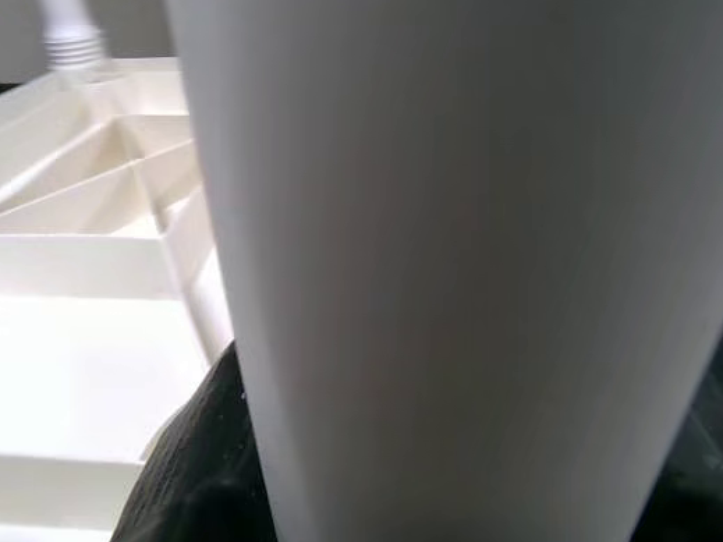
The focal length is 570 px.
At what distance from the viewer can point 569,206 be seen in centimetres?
4.6

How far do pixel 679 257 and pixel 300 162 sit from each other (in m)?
0.034

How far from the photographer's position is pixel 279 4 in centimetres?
4.3

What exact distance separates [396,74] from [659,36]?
19 millimetres

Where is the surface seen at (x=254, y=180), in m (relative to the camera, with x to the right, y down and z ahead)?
(-0.010, -0.008, 0.052)

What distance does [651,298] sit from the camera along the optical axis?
0.051 metres

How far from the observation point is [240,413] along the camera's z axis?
0.064 meters

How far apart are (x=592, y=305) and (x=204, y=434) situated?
1.68 inches

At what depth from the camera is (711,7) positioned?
0.131 feet

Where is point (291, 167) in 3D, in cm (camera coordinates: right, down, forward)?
(-0.6, -0.9, 4.9)

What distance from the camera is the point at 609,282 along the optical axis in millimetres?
50

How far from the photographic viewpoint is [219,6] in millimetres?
45

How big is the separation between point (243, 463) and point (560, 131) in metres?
0.045

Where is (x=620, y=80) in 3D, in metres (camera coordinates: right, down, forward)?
(0.019, -0.014, 0.041)

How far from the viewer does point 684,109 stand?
1.69 inches

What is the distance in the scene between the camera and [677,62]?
0.041 meters
